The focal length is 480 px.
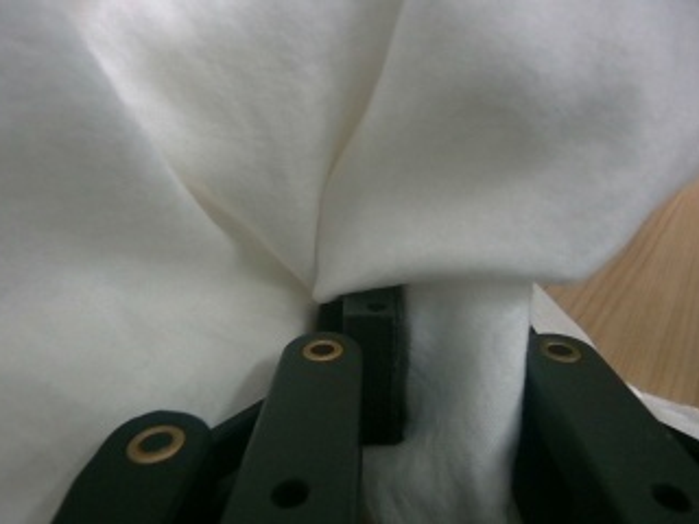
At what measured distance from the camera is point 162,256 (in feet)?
0.35

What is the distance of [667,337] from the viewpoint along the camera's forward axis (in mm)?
170

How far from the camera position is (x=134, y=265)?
10.4 centimetres

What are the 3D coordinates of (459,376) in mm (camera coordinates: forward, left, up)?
(77, -18, -19)

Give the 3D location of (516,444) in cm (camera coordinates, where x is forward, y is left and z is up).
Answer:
(7.2, -2.6, -2.8)

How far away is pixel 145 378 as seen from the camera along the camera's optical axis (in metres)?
0.10

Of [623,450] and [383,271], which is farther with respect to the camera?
[383,271]

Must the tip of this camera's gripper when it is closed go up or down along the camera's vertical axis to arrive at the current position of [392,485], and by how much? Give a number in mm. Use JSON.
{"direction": "down", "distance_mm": 31}

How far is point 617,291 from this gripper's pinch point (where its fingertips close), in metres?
0.11

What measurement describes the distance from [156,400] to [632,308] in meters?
0.17

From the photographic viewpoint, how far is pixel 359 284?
0.09 meters

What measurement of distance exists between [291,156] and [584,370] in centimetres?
6.9

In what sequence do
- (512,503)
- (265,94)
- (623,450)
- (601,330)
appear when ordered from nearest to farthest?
(623,450)
(512,503)
(265,94)
(601,330)

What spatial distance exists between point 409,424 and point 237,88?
7.5 cm

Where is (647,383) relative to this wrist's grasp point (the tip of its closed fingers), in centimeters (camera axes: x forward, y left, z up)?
(4.4, -8.8, -3.4)

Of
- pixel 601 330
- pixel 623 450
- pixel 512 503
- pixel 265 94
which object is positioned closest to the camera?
pixel 623 450

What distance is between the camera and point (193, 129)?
103mm

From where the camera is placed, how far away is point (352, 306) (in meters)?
0.09

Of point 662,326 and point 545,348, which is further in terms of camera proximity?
point 662,326

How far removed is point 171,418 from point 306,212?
0.06 meters

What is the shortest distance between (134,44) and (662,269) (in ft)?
0.66

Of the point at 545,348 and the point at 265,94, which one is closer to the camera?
the point at 545,348

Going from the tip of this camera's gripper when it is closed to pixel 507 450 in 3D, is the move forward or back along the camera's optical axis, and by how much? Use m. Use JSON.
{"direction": "back", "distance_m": 0.041}

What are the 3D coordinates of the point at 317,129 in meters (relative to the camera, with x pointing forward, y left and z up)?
(0.100, 0.007, 0.028)

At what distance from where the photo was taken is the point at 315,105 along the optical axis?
0.10m

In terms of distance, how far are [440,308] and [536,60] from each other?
0.04 meters

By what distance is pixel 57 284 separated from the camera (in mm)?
99
